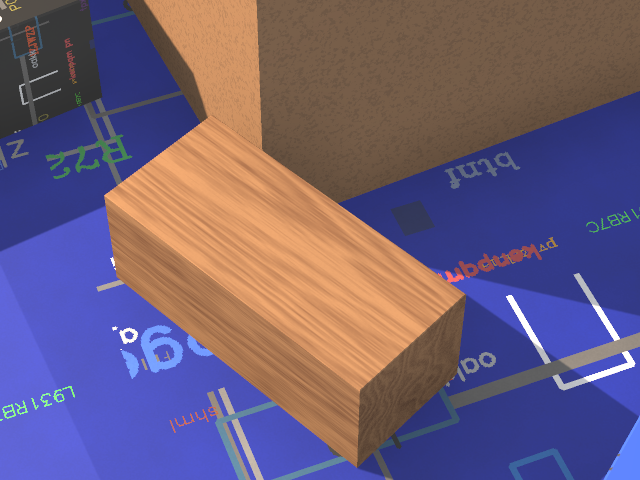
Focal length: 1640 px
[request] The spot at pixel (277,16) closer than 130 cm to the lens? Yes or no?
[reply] Yes
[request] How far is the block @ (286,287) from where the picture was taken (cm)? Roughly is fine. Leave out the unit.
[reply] 59
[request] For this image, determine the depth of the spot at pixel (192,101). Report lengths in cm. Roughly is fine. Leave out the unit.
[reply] 71
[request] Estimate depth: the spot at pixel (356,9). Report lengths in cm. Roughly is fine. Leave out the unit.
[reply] 60
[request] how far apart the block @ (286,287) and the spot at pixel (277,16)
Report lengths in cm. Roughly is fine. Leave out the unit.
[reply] 10
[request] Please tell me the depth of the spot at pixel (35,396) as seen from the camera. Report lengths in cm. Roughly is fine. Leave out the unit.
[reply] 62
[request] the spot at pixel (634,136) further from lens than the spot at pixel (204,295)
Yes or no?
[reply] Yes
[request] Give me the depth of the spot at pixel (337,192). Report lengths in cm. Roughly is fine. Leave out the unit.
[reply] 67
